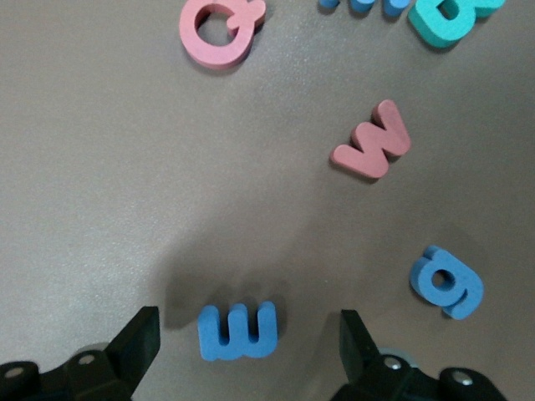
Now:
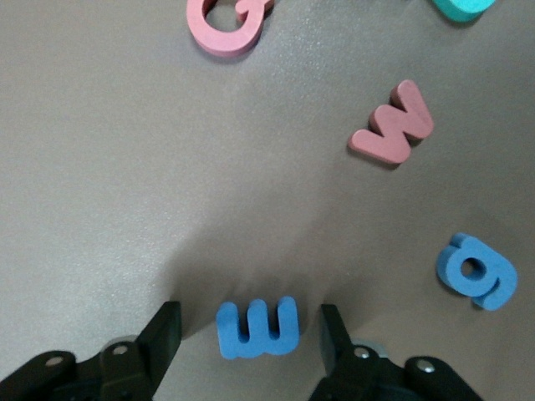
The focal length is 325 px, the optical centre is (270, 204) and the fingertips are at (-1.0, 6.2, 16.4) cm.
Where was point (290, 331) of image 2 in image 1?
[269, 335]
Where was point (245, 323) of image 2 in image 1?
[225, 326]
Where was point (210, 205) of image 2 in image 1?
[195, 211]
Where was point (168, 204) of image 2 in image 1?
[155, 208]
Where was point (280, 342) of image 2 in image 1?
[259, 345]
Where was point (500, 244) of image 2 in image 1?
[468, 257]
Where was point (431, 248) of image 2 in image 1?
[405, 259]
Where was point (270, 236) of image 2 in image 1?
[253, 242]
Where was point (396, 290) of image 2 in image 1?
[371, 298]
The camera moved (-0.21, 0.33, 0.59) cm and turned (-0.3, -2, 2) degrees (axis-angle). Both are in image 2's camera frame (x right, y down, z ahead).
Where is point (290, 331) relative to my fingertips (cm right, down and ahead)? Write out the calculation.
Same point in image 1: (269, 335)
Lens distortion: small
With the camera's turn undone = (269, 335) rotated by (0.3, 2, -2) degrees = (285, 333)
Shift in x = 285 - 290 = -5 px, too small to triangulate
Depth by eye ~ 14.5 cm
Right of the camera = (x - centre x) * depth / focal length = (290 - 270) * 14.5 / 325 = 0.9 cm
Down from the camera = (y - centre y) * depth / focal length = (331 - 204) * 14.5 / 325 = 5.7 cm
From the fingertips = (right, down, depth) - fingertips = (0.9, 5.7, 14.5) - (-1.0, 6.2, 16.4) = (1.9, -0.5, -1.9) cm
Would the fingertips close on that exact spot? yes
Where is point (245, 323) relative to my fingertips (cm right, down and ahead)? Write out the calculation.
Same point in image 1: (225, 326)
Lens distortion: small
With the camera's turn undone = (225, 326) rotated by (0.3, 2, -2) degrees = (241, 325)
Shift in x = 241 - 245 = -4 px, too small to triangulate
Depth by eye ~ 15.1 cm
Right of the camera = (x - centre x) * depth / focal length = (245 - 270) * 15.1 / 325 = -1.2 cm
Down from the camera = (y - centre y) * depth / focal length = (323 - 204) * 15.1 / 325 = 5.5 cm
From the fingertips = (right, down, depth) - fingertips = (-1.2, 5.5, 15.1) - (-1.0, 6.2, 16.4) = (-0.2, -0.7, -1.3) cm
Would the fingertips close on that exact spot? yes
